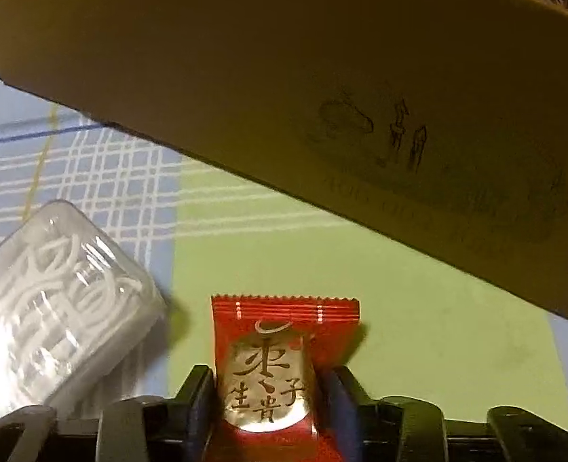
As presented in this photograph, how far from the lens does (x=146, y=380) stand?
17.0 cm

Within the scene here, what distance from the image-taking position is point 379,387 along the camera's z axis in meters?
0.168

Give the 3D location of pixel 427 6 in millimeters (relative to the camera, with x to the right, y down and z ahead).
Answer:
(36, -56, 115)

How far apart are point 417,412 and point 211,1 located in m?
0.131

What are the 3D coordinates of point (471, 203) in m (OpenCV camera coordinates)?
(0.063, -0.010, 0.162)

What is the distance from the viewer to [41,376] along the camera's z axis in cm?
14.3

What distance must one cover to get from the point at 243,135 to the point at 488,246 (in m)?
0.103

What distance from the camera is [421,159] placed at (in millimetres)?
159

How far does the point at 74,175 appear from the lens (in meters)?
0.230

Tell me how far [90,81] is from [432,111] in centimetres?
16.1

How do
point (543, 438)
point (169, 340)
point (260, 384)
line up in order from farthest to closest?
point (169, 340) > point (260, 384) > point (543, 438)

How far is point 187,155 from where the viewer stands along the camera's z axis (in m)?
0.233

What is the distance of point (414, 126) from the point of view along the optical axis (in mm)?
150

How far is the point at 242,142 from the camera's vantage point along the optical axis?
0.203 meters

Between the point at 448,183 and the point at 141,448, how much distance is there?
0.127 m

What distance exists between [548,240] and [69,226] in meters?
0.166

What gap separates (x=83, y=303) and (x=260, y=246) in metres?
0.075

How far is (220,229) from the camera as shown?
208 millimetres

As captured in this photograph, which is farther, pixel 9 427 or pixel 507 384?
pixel 507 384

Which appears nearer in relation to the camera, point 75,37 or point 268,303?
point 268,303

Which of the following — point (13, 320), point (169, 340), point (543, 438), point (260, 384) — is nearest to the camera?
point (543, 438)

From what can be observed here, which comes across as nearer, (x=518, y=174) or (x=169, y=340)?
(x=518, y=174)

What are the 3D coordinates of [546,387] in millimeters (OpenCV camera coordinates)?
(97, 56, 163)
